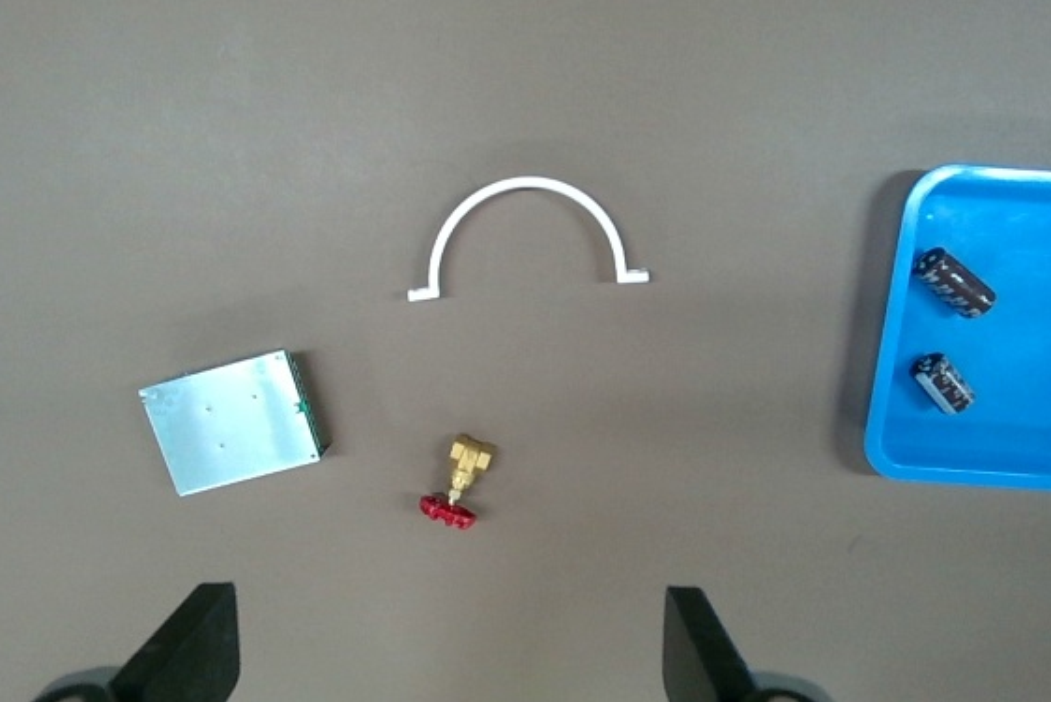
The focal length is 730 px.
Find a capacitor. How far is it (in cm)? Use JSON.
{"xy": [962, 289], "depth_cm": 58.4}
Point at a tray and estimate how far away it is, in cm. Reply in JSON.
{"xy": [1016, 223], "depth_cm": 60.5}
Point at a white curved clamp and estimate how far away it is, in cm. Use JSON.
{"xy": [625, 277], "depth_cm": 59.2}
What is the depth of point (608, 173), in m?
0.60
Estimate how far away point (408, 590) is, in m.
0.68
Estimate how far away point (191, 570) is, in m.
0.67
